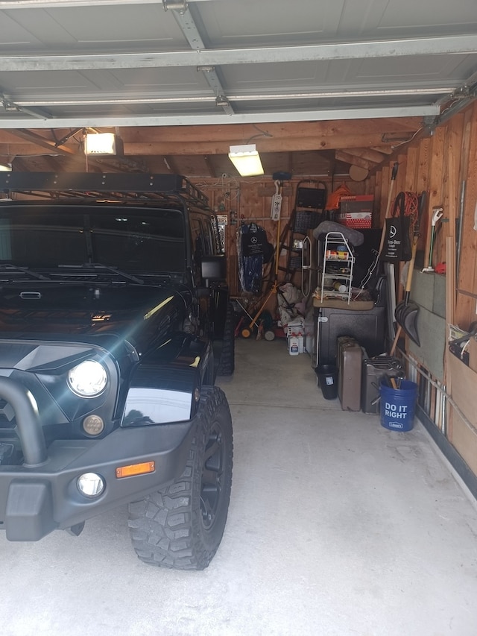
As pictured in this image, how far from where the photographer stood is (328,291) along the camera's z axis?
5.14 m

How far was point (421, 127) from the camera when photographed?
3.81 m

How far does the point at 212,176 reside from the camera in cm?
781

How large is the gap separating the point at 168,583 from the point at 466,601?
52.3 inches

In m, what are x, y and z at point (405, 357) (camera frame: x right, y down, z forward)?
(1.62, 0.38, 4.38)

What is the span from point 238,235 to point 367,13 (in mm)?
5928

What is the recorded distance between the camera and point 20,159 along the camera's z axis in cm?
726

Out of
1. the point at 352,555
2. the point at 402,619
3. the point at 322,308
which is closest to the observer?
the point at 402,619

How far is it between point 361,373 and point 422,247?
125 cm

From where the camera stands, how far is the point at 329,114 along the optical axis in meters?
3.11

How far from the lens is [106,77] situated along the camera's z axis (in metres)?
2.58

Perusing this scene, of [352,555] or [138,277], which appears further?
[138,277]

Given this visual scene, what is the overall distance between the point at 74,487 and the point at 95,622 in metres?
0.72

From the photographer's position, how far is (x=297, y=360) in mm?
6016

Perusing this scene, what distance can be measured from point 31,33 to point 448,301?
2.90 m

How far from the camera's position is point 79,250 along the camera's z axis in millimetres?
2773

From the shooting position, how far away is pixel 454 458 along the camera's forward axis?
3086mm

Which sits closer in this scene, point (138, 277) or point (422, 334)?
point (138, 277)

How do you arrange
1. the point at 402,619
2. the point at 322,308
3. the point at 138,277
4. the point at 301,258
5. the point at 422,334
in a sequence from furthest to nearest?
the point at 301,258
the point at 322,308
the point at 422,334
the point at 138,277
the point at 402,619

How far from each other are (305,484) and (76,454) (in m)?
1.77

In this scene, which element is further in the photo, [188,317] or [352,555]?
[188,317]

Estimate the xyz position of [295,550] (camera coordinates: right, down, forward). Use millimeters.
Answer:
(290, 1182, 2293)

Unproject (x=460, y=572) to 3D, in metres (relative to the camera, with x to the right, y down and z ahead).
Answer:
(1.06, 1.21, 2.15)
